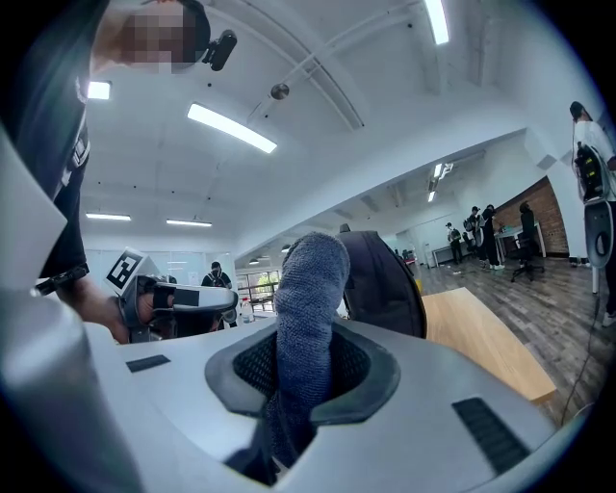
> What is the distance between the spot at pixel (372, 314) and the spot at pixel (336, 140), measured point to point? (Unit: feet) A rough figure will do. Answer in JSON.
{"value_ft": 11}
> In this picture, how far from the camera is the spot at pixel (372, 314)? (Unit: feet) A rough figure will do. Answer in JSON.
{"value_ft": 1}
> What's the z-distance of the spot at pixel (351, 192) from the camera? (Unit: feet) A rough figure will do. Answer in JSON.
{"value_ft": 8}
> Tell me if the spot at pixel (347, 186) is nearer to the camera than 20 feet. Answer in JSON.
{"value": true}
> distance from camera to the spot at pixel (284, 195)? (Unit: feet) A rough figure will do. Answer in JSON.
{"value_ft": 12}
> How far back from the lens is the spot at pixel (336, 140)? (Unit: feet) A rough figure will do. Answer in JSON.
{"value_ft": 8}
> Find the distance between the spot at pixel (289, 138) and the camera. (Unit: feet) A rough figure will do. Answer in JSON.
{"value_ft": 8}
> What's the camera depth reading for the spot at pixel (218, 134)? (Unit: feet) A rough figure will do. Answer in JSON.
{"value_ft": 7}
